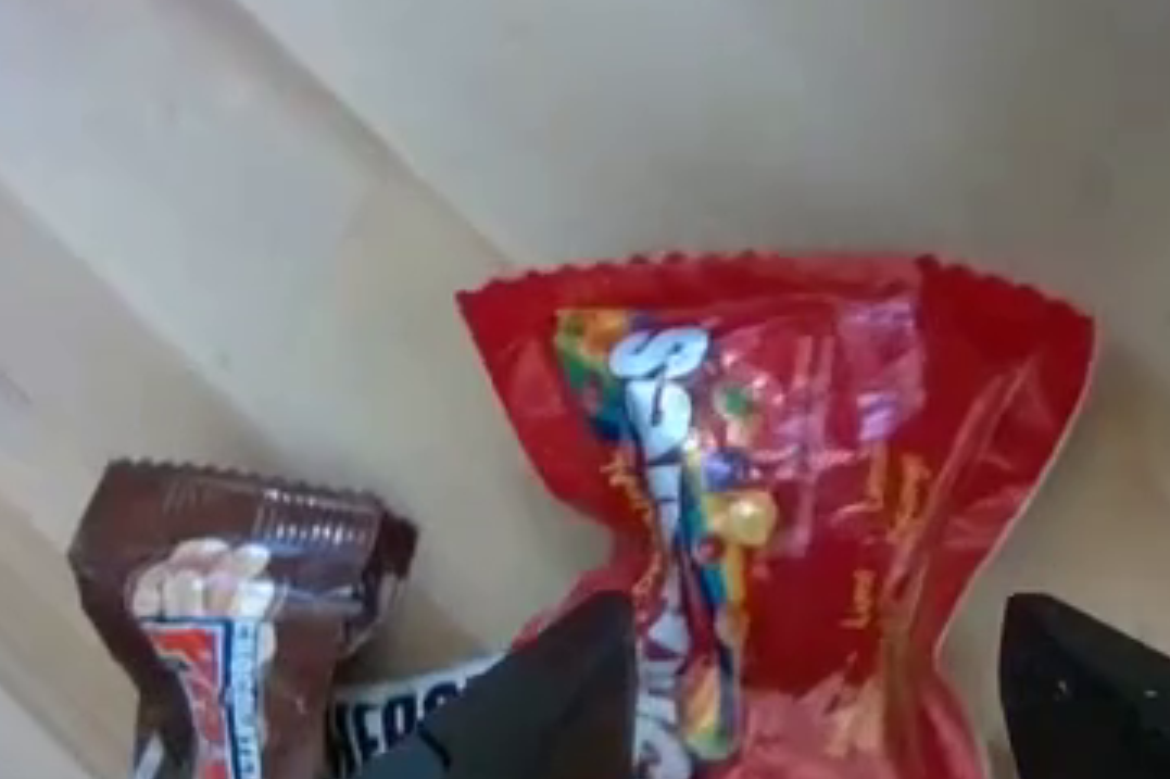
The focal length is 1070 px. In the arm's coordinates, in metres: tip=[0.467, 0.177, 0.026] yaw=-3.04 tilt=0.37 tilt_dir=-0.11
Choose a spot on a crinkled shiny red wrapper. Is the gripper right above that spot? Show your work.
Crinkled shiny red wrapper: pixel (777, 575)
Going straight down, the gripper lands at: (858, 638)
Gap right in the picture ≈ -0.008 m
Gap up in the picture ≈ 0.006 m
Picture right, in the arm's axes = (cos(yaw), sin(yaw)) = (cos(-3.04), sin(-3.04)) = (-0.995, -0.101)
Picture up, in the arm's axes = (-sin(yaw), cos(yaw)) = (0.101, -0.995)
Move = gap right × picture right + gap up × picture up = -0.008 × (-0.995, -0.101) + 0.006 × (0.101, -0.995) = (0.009, -0.005) m
Target = tip + move = (0.467, 0.177) + (0.009, -0.005) = (0.476, 0.172) m
Length of the move = √(0.009² + (-0.005)²) = 0.010 m
Lined up (within 0.02 m)? 0.010 < 0.02, so yes
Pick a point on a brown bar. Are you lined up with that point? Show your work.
Brown bar: pixel (226, 646)
Going straight down, the gripper lands at: (858, 638)
Gap right in the picture ≈ -0.081 m
Gap up in the picture ≈ -0.011 m
Picture right, in the arm's axes = (cos(yaw), sin(yaw)) = (cos(-3.04), sin(-3.04)) = (-0.995, -0.101)
Picture up, in the arm's axes = (-sin(yaw), cos(yaw)) = (0.101, -0.995)
Move = gap right × picture right + gap up × picture up = -0.081 × (-0.995, -0.101) + (-0.011) × (0.101, -0.995) = (0.079, 0.019) m
Target = tip + move = (0.467, 0.177) + (0.079, 0.019) = (0.546, 0.196) m
Length of the move = √(0.079² + 0.019²) = 0.081 m
Lined up (within 0.02 m)? 0.081 ≥ 0.02, so no
